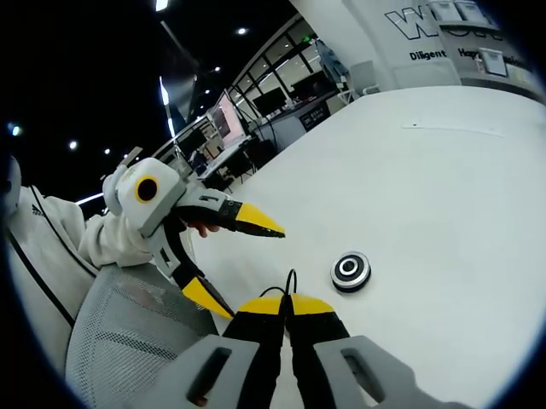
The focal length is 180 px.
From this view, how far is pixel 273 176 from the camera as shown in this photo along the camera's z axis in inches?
20.90

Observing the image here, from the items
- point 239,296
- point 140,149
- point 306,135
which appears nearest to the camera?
point 239,296

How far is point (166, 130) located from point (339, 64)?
5.10m

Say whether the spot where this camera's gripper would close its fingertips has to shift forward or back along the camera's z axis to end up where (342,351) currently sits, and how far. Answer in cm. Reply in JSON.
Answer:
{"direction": "back", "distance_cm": 7.9}

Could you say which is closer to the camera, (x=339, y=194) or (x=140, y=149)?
(x=339, y=194)

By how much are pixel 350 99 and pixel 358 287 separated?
2.60 m

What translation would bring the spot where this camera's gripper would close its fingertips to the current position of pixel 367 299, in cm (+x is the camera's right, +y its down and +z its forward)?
(7.9, 2.6, 2.0)

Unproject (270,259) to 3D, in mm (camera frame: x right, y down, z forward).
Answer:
(-16, 76, 267)

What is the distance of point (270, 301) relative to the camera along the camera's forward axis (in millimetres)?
89

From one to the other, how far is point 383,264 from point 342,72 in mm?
2532

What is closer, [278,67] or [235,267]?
[235,267]

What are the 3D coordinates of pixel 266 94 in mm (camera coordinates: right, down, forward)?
(-237, -1812, 2421)

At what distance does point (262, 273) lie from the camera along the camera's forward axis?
0.25m

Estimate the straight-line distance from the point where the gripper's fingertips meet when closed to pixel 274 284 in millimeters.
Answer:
109

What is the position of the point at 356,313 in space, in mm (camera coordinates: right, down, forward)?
(71, 99, 141)

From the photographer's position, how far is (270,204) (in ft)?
1.34

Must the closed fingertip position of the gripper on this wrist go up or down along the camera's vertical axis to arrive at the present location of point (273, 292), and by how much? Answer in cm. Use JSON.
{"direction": "down", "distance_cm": 4.6}

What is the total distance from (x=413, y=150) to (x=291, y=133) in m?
2.14

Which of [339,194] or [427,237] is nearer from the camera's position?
[427,237]

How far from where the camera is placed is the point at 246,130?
69.9 centimetres

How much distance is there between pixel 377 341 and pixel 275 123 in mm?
2480

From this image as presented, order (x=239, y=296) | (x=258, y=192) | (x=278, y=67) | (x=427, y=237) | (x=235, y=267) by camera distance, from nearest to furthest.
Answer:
(x=427, y=237), (x=239, y=296), (x=235, y=267), (x=258, y=192), (x=278, y=67)

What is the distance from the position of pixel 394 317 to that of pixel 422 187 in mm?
184

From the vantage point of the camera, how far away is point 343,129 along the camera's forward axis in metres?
0.55

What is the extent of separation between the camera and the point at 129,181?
127 millimetres

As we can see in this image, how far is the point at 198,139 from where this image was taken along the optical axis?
11.038ft

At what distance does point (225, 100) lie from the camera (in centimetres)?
65.1
